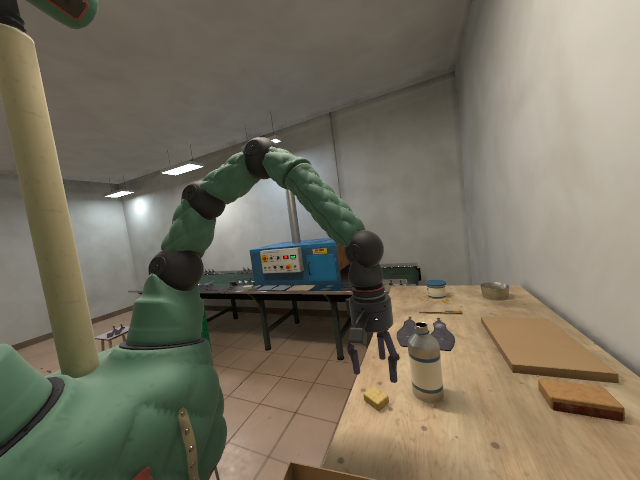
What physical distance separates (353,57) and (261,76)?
83.9cm

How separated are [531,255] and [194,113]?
3198 millimetres

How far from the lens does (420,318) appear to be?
0.983 metres

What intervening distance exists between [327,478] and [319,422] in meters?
1.528

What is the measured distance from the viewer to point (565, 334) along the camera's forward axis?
0.705 meters

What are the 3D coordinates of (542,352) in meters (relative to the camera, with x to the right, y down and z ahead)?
(0.614, 0.311, 0.638)

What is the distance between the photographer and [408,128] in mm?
2651

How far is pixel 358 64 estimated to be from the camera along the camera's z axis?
212.1 centimetres

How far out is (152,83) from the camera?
2.022 metres

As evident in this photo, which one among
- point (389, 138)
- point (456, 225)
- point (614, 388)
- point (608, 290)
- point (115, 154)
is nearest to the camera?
point (614, 388)

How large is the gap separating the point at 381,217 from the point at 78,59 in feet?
9.763

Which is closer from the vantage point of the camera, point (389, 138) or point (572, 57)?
point (572, 57)

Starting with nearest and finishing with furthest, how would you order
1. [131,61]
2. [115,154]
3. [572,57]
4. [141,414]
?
[141,414], [572,57], [131,61], [115,154]

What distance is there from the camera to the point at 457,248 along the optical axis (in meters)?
2.597

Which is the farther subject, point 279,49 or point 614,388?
point 279,49

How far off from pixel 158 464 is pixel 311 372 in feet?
6.447

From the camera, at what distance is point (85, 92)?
2026 mm

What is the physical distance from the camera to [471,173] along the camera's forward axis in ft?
6.912

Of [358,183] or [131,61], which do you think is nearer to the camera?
[131,61]

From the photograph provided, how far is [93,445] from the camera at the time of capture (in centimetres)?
31.7

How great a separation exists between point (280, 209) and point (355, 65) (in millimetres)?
1982

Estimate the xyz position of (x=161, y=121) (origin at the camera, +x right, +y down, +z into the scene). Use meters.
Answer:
(-1.831, -1.369, 2.670)

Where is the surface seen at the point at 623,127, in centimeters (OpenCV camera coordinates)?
(71.2, -26.4, 54.2)
